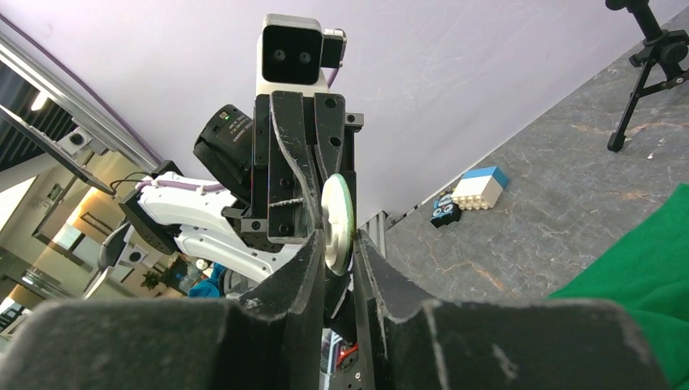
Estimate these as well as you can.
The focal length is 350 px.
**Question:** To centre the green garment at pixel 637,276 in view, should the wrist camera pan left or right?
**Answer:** right

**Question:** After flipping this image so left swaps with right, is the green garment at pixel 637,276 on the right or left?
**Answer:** left

